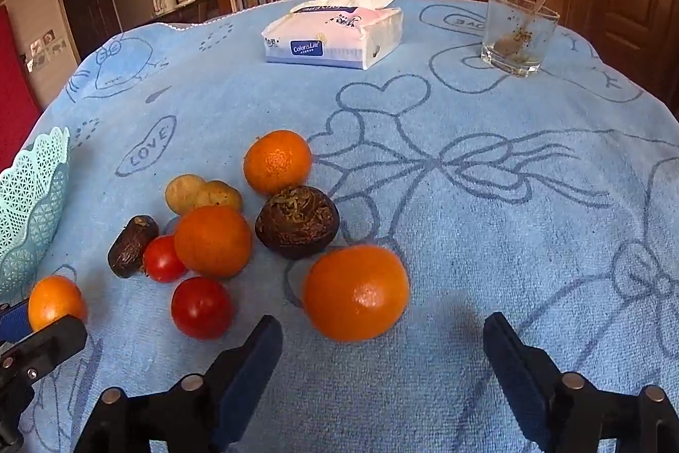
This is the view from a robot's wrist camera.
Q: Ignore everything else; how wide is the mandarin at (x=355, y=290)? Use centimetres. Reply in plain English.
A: To fit around the mandarin at (x=355, y=290), the fingers should spread 4.1 centimetres.
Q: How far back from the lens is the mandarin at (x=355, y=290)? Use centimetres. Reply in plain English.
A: Relative to the camera, the mandarin at (x=355, y=290) sits at a depth of 11.0 centimetres.
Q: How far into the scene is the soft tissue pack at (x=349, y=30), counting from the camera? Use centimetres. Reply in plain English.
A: The camera is separated from the soft tissue pack at (x=349, y=30) by 23.8 centimetres.
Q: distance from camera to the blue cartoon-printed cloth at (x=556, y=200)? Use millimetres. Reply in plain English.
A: Seen from the camera, the blue cartoon-printed cloth at (x=556, y=200) lies at a depth of 168 millimetres.
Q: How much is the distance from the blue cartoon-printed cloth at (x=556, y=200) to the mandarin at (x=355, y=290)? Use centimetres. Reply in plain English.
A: The Euclidean distance from the blue cartoon-printed cloth at (x=556, y=200) to the mandarin at (x=355, y=290) measures 13.4 centimetres.
